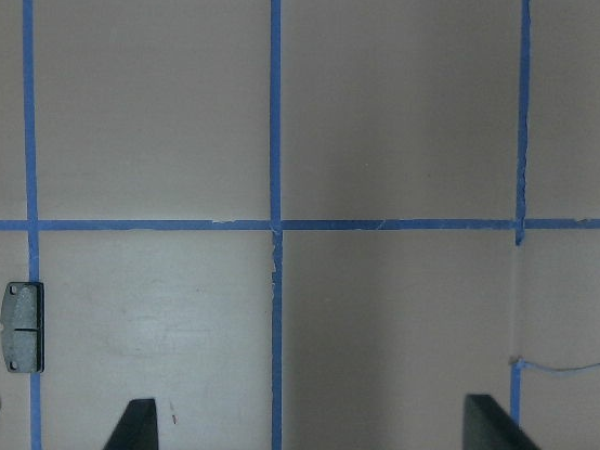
**How far ahead of your fingertips is the black block at (22, 326), counting only the way the gripper faces in meters?**
Approximately 0.320 m

**Determine the left-right offset of the black block at (22, 326) from the fingertips. Use meters.**
Left 0.255 m

